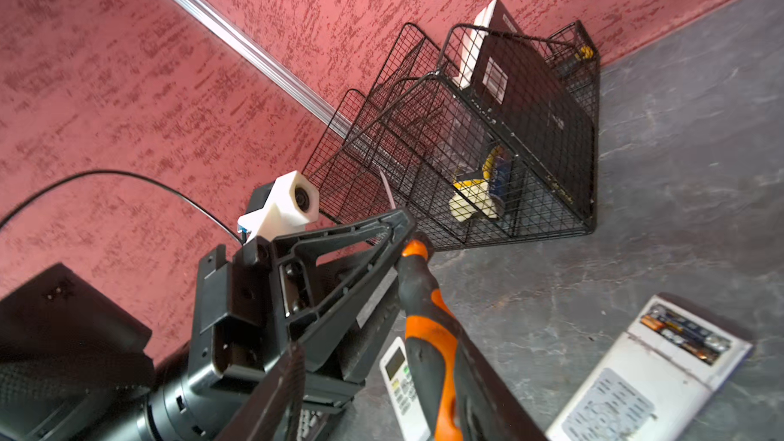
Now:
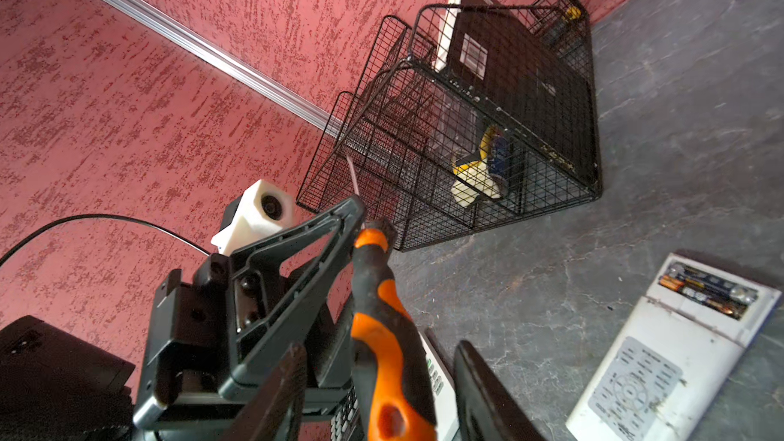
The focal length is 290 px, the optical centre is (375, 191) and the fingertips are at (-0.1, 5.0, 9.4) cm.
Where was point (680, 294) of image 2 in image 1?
[660, 335]
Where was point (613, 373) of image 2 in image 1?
[589, 401]
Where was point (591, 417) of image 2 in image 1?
[564, 440]
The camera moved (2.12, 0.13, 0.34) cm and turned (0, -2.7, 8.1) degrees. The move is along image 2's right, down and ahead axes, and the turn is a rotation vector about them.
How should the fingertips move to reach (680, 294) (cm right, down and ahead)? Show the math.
In image 1: (660, 335)
Lens distortion: small, but non-square pixels can throw off triangulation
Depth: about 20.9 cm
Right of the camera: about 22.1 cm
Down from the camera: about 7.0 cm
Offset = (right, down, depth) - fingertips = (22.1, 7.0, 20.9) - (-0.1, 5.0, 9.4) = (22.2, 2.0, 11.5) cm
Would closing now pinch that exact spot? no
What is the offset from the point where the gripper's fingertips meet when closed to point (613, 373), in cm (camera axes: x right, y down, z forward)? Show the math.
In image 1: (589, 401)
Lens distortion: small, but non-square pixels can throw off triangulation
Depth: about 22.0 cm
Right of the camera: about 18.1 cm
Down from the camera: about 13.0 cm
Offset = (right, down, depth) - fingertips = (18.1, 13.0, 22.0) - (-0.1, 5.0, 9.4) = (18.2, 8.0, 12.6) cm
Would closing now pinch that exact spot? no
